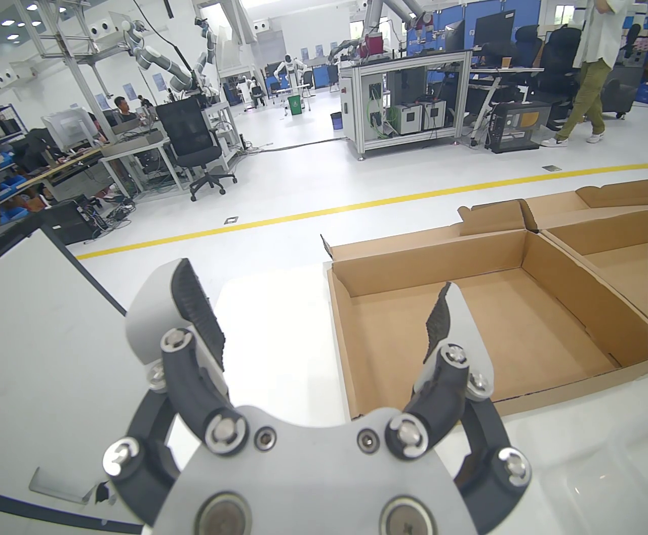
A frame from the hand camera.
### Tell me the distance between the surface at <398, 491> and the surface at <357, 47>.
377 cm

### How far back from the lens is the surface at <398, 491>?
5 cm

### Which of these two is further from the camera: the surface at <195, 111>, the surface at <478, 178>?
the surface at <195, 111>

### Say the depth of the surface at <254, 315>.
42 cm

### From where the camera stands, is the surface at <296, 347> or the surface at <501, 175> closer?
the surface at <296, 347>

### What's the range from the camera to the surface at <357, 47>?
269 cm

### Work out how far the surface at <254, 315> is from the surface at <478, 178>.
245 cm

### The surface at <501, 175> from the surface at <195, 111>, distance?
318 cm

